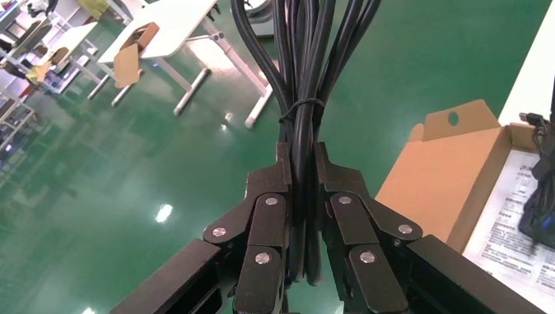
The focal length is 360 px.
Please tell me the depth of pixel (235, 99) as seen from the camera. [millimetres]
2647 mm
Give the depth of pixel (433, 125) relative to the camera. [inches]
27 in
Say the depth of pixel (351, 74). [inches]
75 in
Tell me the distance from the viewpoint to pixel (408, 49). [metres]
1.78 m
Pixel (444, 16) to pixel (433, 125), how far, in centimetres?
136 cm
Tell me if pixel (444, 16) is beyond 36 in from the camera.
Yes
